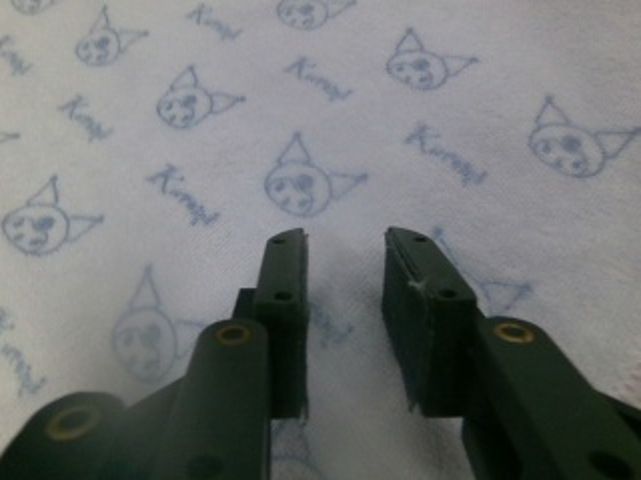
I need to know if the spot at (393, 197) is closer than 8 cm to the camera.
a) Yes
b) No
b
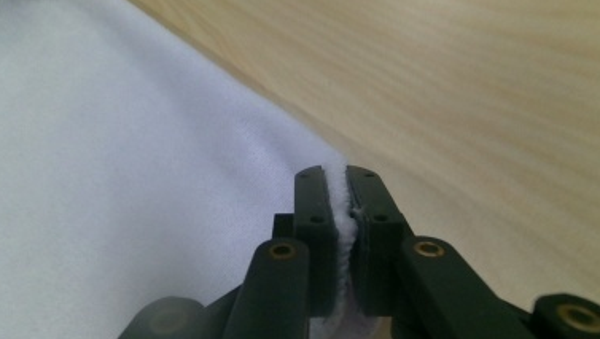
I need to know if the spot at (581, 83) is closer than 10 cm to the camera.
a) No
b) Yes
a
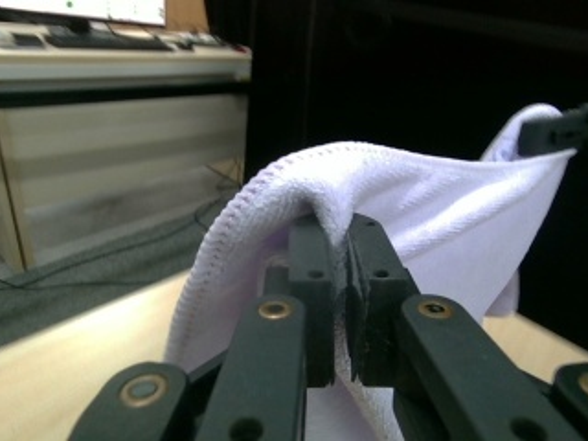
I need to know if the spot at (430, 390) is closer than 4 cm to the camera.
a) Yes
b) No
b
